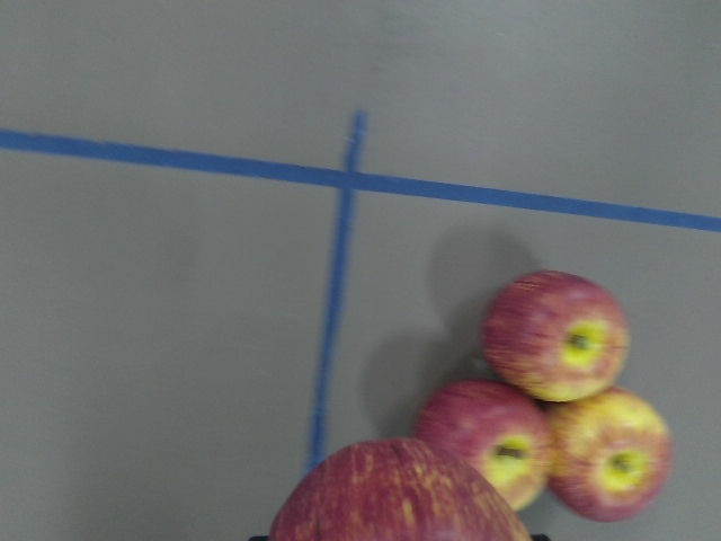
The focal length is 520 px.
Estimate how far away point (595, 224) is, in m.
0.33
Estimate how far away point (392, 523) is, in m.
0.12
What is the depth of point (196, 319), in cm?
28.6
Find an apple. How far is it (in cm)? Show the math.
Position in the image: (484, 422)
Edge pixels: (436, 391), (547, 472)
Span in the image = sqrt((547 - 436)**2 + (472 - 391)**2) = 137 px
Real span ~ 7.0 cm
Depth = focal length * real span / span in the image = 520 * 7.0 / 137 = 26.6 cm
